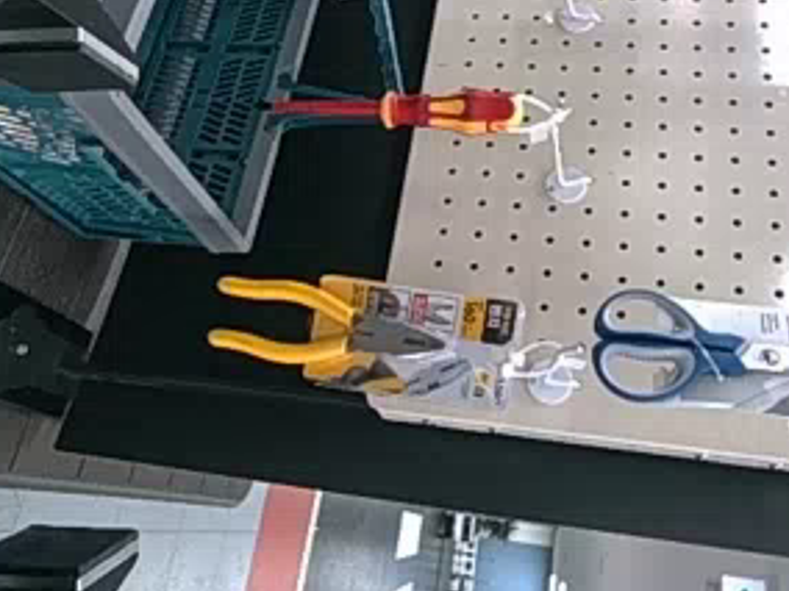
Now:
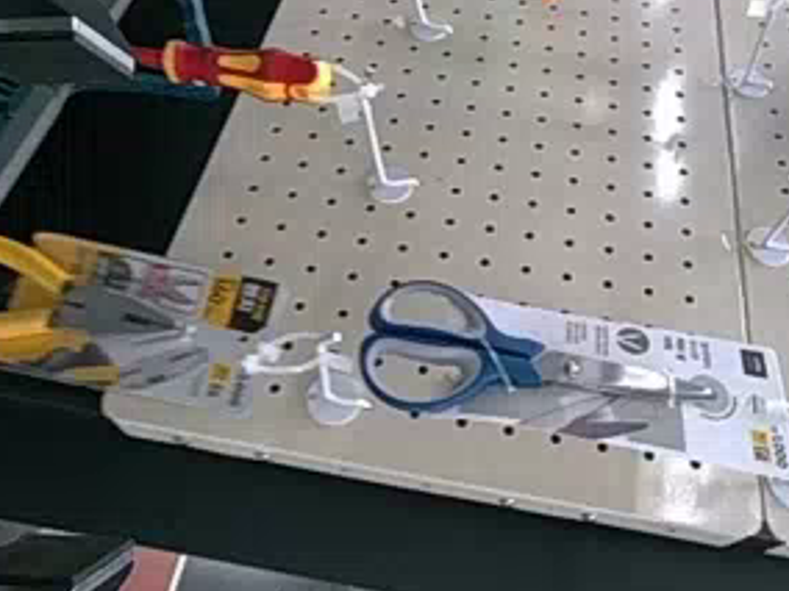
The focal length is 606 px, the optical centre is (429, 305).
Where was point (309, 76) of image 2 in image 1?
[508, 112]
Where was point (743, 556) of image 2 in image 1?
out of view
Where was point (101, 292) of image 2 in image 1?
[383, 322]
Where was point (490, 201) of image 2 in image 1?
[658, 189]
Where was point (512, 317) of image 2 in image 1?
[712, 315]
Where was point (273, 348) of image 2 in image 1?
[521, 355]
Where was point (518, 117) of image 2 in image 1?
[674, 102]
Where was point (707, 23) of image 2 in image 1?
out of view
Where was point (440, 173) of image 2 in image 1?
[609, 167]
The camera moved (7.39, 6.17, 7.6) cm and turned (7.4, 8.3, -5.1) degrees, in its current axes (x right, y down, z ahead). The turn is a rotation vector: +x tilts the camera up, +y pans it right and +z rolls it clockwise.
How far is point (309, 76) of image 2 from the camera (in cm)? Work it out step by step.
Match in image 1: (508, 112)
Lens distortion: small
Without the rotation = (508, 112) rotated by (-7.4, -8.3, 5.1) degrees = (431, 200)
Parallax in y = 200 − 76 = 124 px
Pixels from centre = 200 − 305 = -105 px
Depth = (focal length × move down − pixels from centre × move ahead) / parallax = (606 × 6.17 − (-105) × 7.6) / 124 = (3739.02 − (-798)) / 124 = 4537.02 / 124 = 36.6 cm
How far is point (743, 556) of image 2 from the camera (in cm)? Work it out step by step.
Match in image 1: out of view, so can't triangulate
Estimated depth ≈ 37.1 cm
